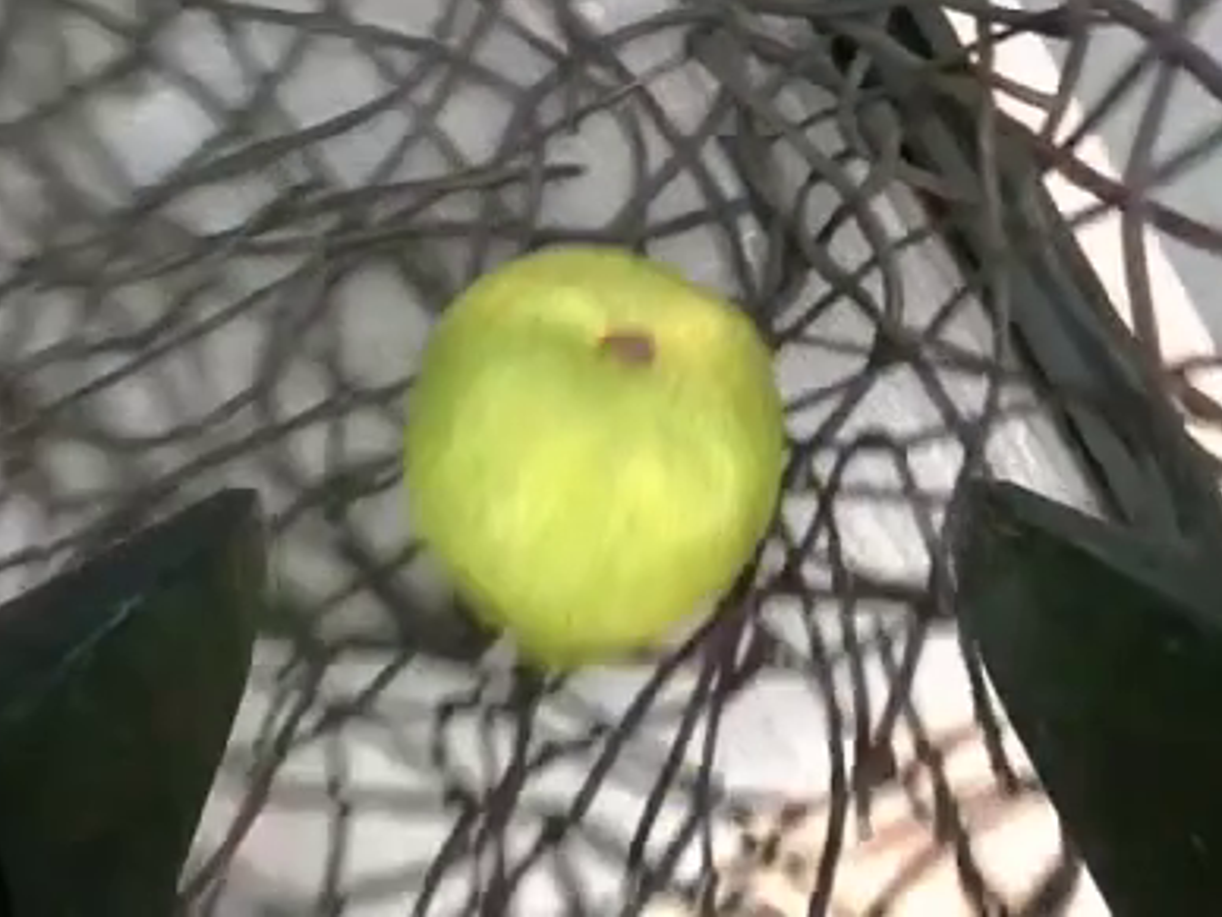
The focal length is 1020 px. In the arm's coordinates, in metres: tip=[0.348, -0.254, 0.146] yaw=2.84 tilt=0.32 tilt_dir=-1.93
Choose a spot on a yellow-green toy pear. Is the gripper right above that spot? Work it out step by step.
Yellow-green toy pear: pixel (593, 452)
Going straight down, the gripper lands at: (558, 439)
Offset right in the picture: about 0.006 m
Offset up in the picture: about -0.002 m
Picture right, in the arm's axes = (cos(yaw), sin(yaw)) = (cos(2.84), sin(2.84)) = (-0.955, 0.297)
Picture up, in the arm's axes = (-sin(yaw), cos(yaw)) = (-0.297, -0.955)
Move = offset right * picture right + offset up * picture up = 0.006 * (-0.955, 0.297) + (-0.002) * (-0.297, -0.955) = (-0.005, 0.004) m
Goal = tip + move = (0.348, -0.254) + (-0.005, 0.004) = (0.343, -0.250) m
Distance to move = sqrt((-0.005)^2 + 0.004^2) = 0.006 m
Lined up (within 0.02 m)? 0.006 < 0.02, so yes
